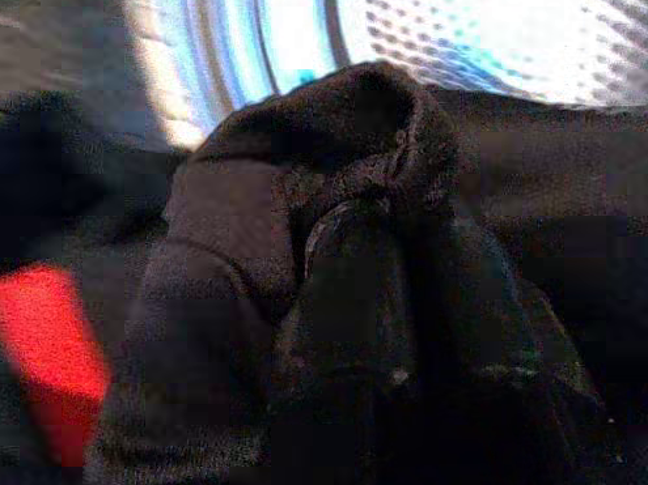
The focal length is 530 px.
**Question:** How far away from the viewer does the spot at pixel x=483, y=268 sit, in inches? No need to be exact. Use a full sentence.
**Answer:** The spot at pixel x=483, y=268 lies at roughly 3 inches from the camera.

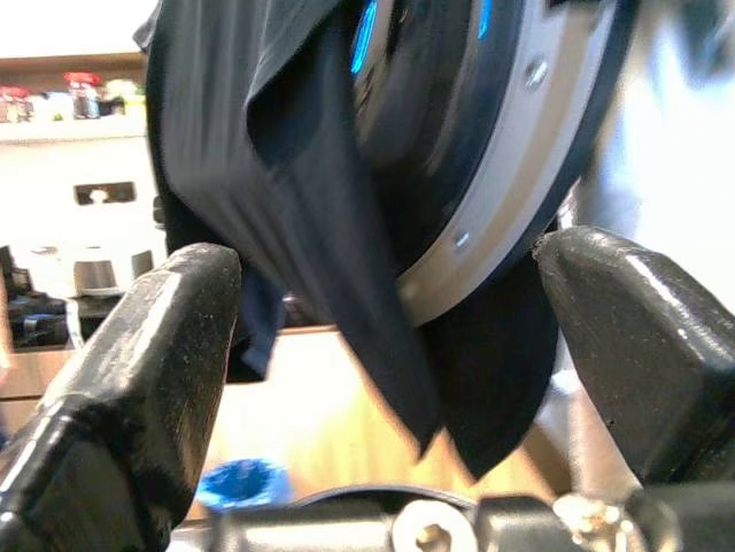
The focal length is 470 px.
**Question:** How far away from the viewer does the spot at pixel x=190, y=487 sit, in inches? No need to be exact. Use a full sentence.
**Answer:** The spot at pixel x=190, y=487 lies at roughly 3 inches from the camera.

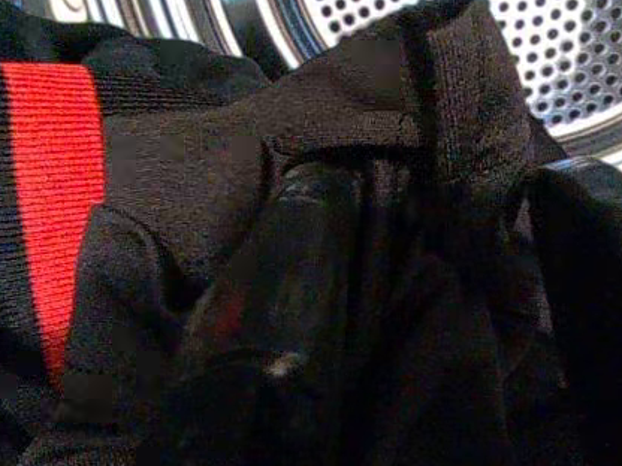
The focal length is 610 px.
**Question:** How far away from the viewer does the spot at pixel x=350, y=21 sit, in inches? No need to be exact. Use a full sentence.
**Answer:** The spot at pixel x=350, y=21 lies at roughly 18 inches from the camera.

